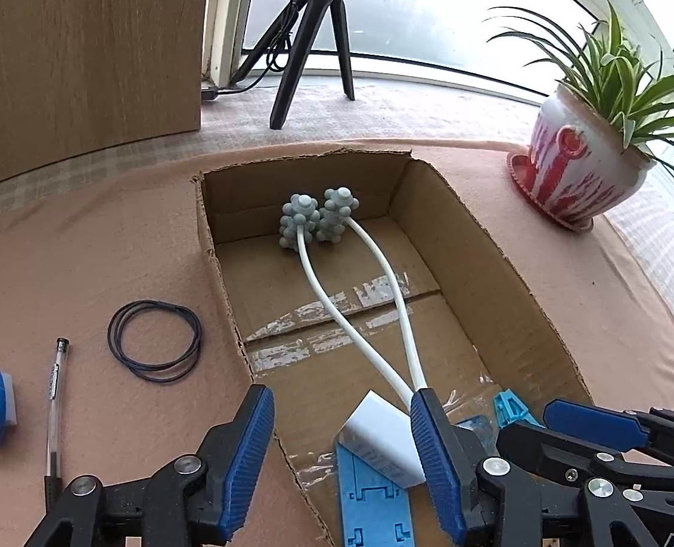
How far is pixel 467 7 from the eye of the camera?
50.2cm

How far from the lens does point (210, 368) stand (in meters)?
0.198

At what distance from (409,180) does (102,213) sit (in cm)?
24.3

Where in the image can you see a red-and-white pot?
(578,171)

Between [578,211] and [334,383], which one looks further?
[578,211]

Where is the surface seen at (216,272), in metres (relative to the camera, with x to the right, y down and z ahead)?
(-0.056, -0.001, 0.164)

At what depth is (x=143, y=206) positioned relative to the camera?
0.255 meters

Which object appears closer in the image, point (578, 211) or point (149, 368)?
point (149, 368)

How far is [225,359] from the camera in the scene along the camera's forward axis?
0.669 feet

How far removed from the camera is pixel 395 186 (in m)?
0.287

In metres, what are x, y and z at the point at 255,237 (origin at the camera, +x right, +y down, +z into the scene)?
(-0.058, -0.026, 0.257)

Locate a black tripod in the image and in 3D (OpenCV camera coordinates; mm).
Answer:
[303,38], at (-35, -240, 318)

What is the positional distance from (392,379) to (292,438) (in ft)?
0.206

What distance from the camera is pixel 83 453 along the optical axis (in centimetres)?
14.6

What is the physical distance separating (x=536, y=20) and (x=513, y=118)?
264 mm

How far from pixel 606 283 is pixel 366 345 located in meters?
0.356

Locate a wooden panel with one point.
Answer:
[30,29]

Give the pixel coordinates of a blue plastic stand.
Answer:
[375, 511]

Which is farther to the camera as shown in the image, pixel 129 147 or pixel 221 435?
pixel 129 147

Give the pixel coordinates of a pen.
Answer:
[56,416]

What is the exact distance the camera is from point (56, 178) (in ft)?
0.838

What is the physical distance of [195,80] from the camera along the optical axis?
296mm
